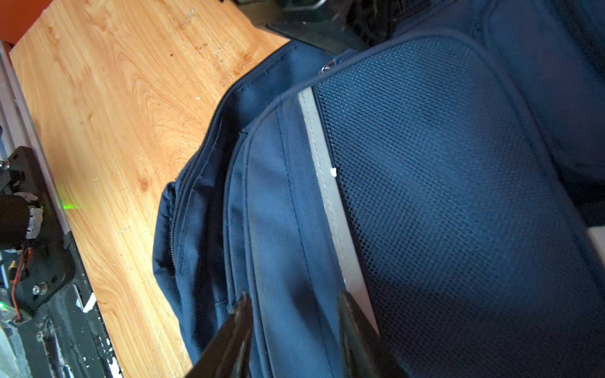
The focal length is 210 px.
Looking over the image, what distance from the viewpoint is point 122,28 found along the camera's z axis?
284 millimetres

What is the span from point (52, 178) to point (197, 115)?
0.761 ft

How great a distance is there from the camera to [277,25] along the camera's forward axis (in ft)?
0.353

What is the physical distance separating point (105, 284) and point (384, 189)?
0.312 m

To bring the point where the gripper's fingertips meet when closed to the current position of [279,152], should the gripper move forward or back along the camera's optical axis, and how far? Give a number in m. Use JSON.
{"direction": "forward", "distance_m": 0.027}

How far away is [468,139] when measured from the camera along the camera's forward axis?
0.093m

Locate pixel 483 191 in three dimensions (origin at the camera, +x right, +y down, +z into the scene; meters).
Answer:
(0.078, 0.003, 0.089)

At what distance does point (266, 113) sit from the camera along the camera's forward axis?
0.130 metres

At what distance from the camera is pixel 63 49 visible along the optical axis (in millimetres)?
310

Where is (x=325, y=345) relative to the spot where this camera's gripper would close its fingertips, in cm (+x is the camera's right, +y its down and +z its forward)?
(1.6, 2.3, 0.8)

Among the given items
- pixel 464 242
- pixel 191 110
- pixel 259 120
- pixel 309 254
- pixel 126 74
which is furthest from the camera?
pixel 126 74

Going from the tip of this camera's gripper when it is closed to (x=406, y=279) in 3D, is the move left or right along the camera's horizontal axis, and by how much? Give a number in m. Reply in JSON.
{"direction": "right", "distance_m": 0.049}

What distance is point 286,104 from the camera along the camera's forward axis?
123 millimetres

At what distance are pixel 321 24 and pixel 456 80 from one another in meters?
0.068

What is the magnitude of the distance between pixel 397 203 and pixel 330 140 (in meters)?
0.043

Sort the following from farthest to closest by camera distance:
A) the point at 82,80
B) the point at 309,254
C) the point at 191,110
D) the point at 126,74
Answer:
the point at 82,80 → the point at 126,74 → the point at 191,110 → the point at 309,254

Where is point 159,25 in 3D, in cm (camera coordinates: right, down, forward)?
(-17.1, -18.5, 26.6)

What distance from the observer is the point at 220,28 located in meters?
0.242

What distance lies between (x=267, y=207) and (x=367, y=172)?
0.186 ft

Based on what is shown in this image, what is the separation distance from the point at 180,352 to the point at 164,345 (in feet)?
0.064

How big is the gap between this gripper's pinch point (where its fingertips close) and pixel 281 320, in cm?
2.2

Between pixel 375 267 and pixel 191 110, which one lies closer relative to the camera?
pixel 375 267

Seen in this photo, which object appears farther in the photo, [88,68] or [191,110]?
[88,68]

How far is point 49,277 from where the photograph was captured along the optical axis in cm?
25.7

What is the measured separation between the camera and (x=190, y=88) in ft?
0.796

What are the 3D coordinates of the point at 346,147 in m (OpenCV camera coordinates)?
(0.025, -0.016, 0.107)

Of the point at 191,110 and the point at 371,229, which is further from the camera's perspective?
the point at 191,110
